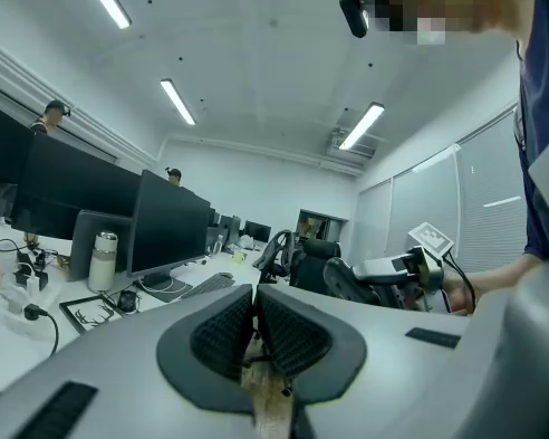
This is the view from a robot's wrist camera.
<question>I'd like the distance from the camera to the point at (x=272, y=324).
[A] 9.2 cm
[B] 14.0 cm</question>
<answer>[A]</answer>
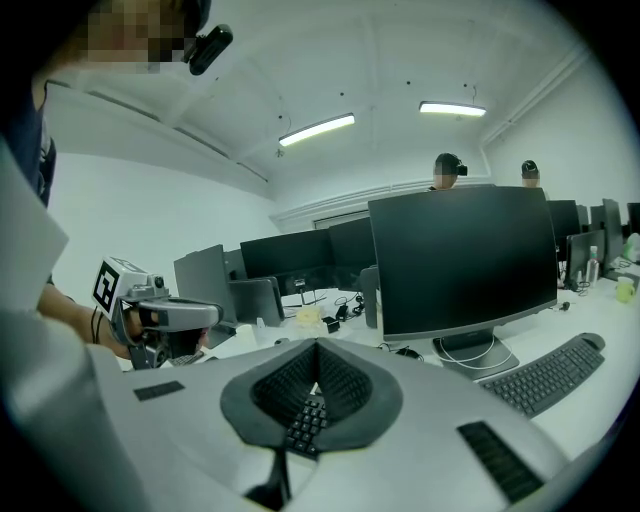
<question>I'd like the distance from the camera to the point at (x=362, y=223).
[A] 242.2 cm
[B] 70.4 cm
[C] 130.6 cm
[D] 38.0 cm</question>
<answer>[B]</answer>
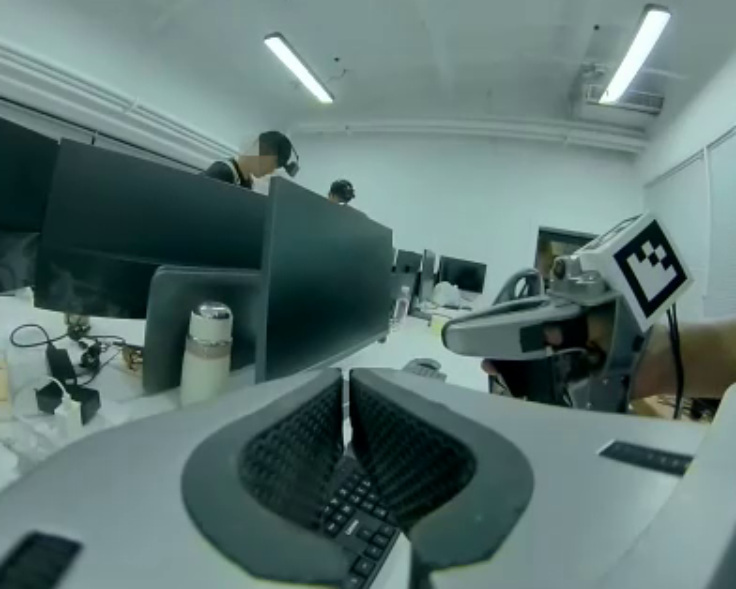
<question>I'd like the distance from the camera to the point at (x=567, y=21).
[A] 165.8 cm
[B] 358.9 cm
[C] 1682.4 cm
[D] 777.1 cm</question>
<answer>[A]</answer>
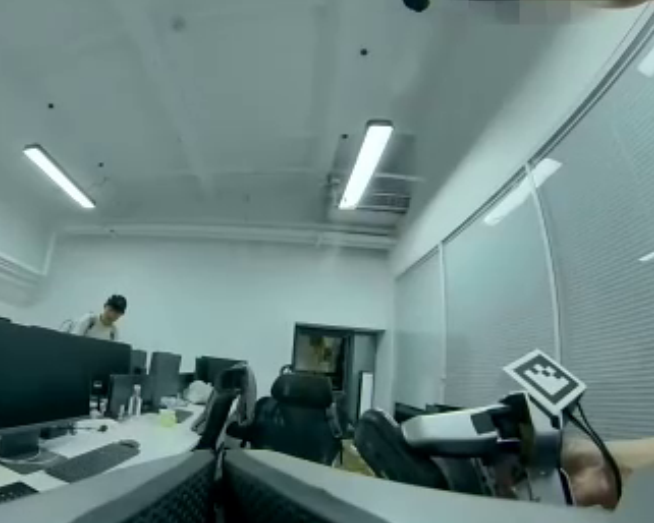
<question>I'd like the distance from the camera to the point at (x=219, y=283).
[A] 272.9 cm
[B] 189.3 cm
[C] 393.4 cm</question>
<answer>[C]</answer>
